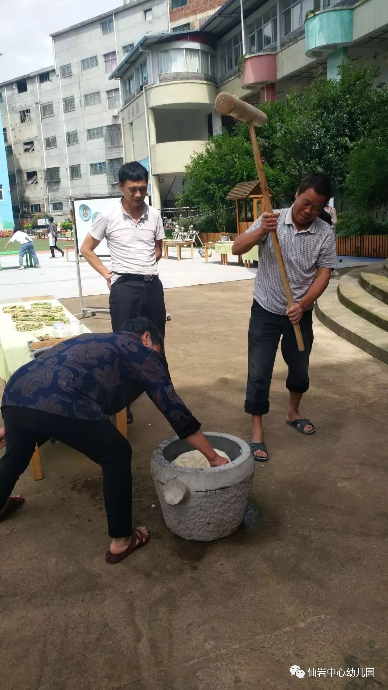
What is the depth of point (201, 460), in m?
2.771
